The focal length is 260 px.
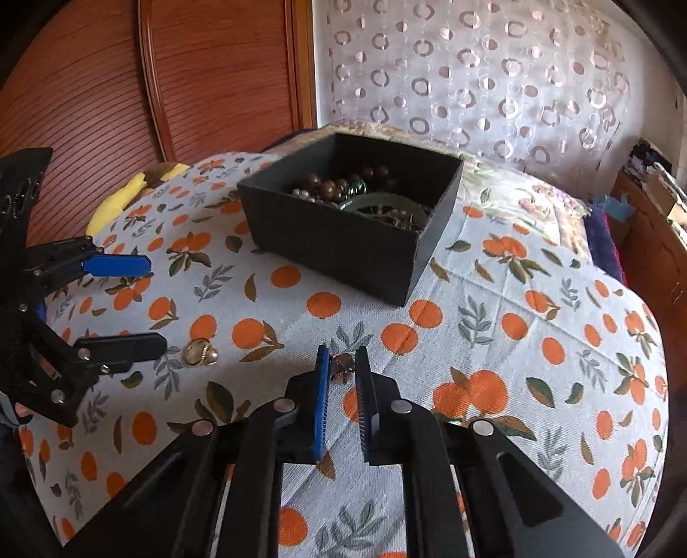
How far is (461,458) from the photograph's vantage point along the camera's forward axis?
0.061 meters

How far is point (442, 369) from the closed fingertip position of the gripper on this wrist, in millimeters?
54

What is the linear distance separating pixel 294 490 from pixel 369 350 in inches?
3.32

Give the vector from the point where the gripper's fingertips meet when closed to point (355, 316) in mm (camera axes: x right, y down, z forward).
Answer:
(7, -20, 27)

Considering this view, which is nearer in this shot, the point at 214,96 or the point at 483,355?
the point at 483,355

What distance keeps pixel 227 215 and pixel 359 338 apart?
0.183 m

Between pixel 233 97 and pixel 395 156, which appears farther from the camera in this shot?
pixel 233 97

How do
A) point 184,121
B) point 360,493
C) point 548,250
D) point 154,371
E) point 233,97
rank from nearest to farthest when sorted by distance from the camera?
1. point 360,493
2. point 154,371
3. point 548,250
4. point 184,121
5. point 233,97

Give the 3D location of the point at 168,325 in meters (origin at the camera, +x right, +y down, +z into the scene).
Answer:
(-0.121, 0.025, 0.154)

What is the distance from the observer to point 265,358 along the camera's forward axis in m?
0.140

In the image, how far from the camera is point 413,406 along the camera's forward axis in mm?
78

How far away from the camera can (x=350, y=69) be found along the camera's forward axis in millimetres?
1552

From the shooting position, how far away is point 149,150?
61.4cm

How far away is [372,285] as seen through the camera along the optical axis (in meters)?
0.157

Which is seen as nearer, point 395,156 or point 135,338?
point 135,338

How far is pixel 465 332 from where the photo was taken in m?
0.146

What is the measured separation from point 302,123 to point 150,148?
830 millimetres

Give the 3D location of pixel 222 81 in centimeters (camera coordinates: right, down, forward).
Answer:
(-45.0, -78.0, 68.2)

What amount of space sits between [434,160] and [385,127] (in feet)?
4.151

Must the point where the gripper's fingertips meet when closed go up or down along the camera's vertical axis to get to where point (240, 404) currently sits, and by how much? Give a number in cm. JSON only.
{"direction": "down", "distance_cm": 2.3}

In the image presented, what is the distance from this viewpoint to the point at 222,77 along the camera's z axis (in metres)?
0.674

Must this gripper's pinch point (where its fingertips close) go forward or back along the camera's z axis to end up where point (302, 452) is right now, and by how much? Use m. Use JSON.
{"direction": "back", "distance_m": 0.063}

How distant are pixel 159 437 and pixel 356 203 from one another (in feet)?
0.671

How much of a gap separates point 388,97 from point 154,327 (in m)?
2.149

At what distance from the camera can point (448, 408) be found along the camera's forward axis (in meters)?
0.117

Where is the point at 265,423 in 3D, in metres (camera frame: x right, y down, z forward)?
(-0.023, 0.040, 0.069)

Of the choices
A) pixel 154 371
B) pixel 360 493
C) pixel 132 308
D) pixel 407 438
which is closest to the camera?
pixel 407 438
